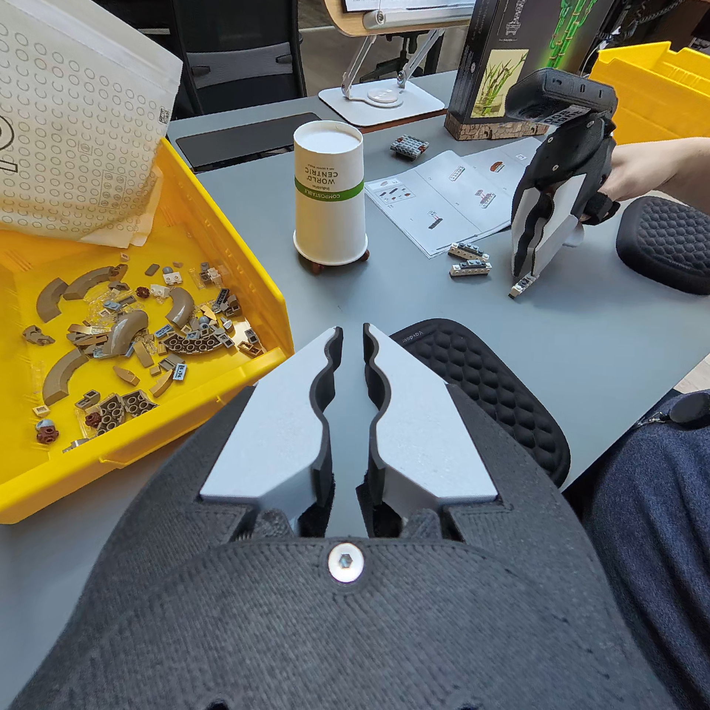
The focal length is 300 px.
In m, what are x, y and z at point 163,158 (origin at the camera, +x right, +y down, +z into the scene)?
(-0.202, -0.207, 0.313)

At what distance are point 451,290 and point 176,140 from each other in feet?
1.659

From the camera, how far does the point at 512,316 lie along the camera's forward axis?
0.338 m

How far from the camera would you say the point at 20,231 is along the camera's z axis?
0.888 ft

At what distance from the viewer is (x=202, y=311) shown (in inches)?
12.06

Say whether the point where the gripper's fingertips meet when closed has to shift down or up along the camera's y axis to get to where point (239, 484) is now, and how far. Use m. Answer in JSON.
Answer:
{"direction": "down", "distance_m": 0.043}

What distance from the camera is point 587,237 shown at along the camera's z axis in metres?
0.421

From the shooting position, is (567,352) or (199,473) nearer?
(199,473)

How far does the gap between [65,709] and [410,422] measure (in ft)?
0.238

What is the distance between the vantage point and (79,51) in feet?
0.727

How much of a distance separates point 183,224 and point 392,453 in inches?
16.60

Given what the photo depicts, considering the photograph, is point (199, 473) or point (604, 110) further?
point (604, 110)

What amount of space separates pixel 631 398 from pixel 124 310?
0.513m

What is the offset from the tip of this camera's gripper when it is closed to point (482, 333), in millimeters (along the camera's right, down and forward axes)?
(139, -9, 171)

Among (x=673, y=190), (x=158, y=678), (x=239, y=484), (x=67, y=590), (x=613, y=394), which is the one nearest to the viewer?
(x=158, y=678)

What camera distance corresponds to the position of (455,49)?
2.870 m

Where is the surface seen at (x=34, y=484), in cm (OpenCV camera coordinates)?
(-19.1, 7.8, 17.8)

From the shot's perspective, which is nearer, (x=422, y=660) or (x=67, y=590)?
(x=422, y=660)

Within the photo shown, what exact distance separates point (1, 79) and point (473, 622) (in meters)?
0.385

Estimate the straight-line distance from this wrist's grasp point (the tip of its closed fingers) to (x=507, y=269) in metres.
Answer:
0.311

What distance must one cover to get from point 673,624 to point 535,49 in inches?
27.68

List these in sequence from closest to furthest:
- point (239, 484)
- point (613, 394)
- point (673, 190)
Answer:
point (239, 484), point (613, 394), point (673, 190)

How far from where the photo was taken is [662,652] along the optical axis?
0.210 m

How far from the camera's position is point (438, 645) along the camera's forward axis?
0.136 feet

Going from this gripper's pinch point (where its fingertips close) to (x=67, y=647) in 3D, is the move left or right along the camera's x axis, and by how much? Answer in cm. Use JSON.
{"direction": "left", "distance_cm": 4.3}

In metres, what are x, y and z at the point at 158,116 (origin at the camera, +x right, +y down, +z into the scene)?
(-0.183, -0.221, 0.277)

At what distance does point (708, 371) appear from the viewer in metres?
1.202
